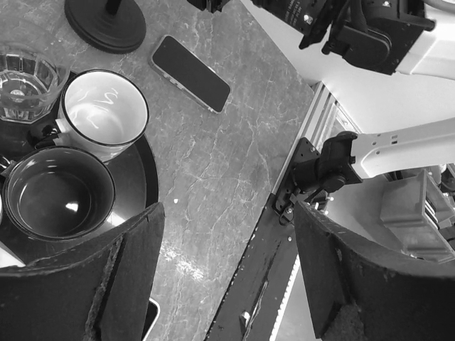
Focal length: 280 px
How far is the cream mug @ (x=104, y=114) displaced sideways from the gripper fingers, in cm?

left 16.5 cm

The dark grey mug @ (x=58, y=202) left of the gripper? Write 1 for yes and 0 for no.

1

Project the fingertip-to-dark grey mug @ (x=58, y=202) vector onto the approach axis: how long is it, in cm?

about 9.5 cm

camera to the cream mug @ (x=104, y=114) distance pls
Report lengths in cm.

about 36.3 cm

